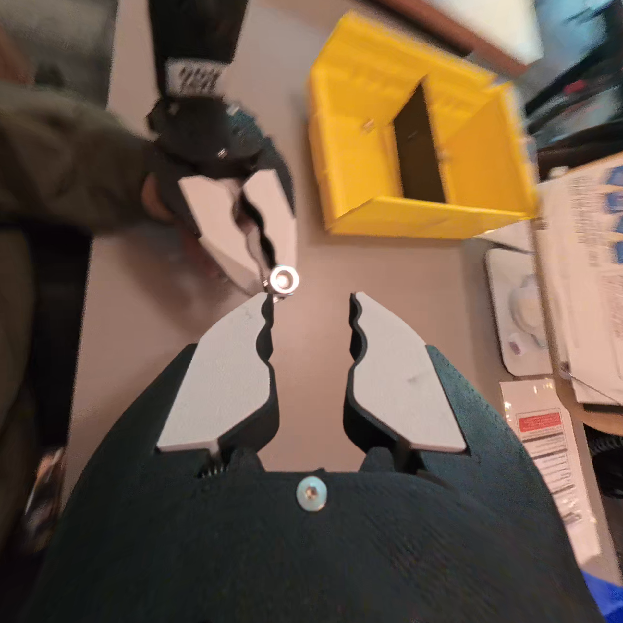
How far apart are the bolt located at (282, 280) and the yellow bin located at (404, 216) in real space, point to point? Roughly is fine. Spell it out.
twenty-two centimetres

How much deeper does the spot at pixel (89, 121) sit in the image than the bolt located at (282, 280)? Roughly is fine. Spell it out.
four centimetres

Determine the distance from the spot at pixel (29, 576) to the table located at (371, 262). Roughly is fine. Spell it out.
forty-five centimetres

camera-to-table located at (371, 262) minus camera-to-yellow bin located at (404, 216)? Roughly is fine. Spell it out.
six centimetres

Are the camera and the spot at pixel (372, 325) less than 8 centimetres apart?
no

Camera-wise, the spot at pixel (139, 87) or the spot at pixel (518, 286), which is closer?
the spot at pixel (139, 87)

I want to know how far the spot at pixel (123, 141) is from the camera. Roughly is fine. Spell it out.
twenty centimetres

At what distance from the camera does the spot at pixel (29, 576) appear? Roughly is fine. Spell it out.
twenty-two centimetres

